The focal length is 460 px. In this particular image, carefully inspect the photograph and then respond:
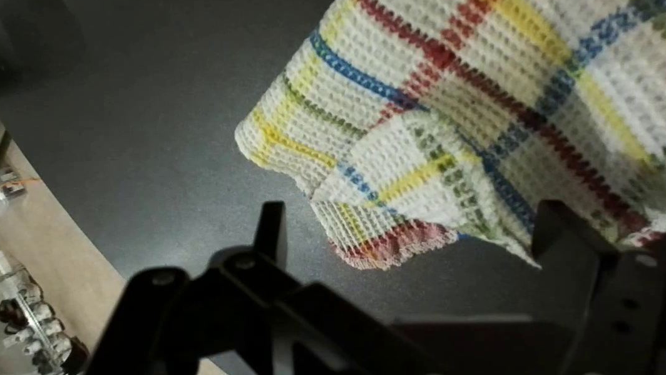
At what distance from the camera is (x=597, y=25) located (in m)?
0.144

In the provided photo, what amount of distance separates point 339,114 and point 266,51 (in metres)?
0.067

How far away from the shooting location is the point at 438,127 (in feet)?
0.604

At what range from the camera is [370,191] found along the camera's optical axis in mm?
212

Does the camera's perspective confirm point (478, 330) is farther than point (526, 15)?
No

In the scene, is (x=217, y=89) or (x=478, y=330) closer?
(x=478, y=330)

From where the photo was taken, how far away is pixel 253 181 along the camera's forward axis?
0.975ft

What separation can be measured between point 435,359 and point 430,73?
12.7 centimetres

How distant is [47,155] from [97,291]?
2555 millimetres

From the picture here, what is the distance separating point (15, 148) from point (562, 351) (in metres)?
3.142

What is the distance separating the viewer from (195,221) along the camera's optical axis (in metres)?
0.360

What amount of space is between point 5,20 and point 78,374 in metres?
3.689

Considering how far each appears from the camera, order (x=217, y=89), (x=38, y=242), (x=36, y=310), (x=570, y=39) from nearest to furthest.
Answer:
(x=570, y=39), (x=217, y=89), (x=38, y=242), (x=36, y=310)

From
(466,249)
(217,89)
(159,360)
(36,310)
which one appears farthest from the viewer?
(36,310)

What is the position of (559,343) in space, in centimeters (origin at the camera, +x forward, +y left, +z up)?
(9.1, -4.4, -3.0)

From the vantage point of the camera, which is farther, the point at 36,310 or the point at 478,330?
the point at 36,310

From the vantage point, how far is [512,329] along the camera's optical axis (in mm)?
95

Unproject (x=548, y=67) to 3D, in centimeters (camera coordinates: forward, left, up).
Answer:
(16.4, -7.7, 4.3)

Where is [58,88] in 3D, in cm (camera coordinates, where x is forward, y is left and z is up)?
(40.8, 24.7, 8.9)

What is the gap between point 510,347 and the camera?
0.295 feet

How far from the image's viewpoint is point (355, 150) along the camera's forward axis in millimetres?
212

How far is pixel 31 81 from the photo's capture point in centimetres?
43.6

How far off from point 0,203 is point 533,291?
3.381 metres
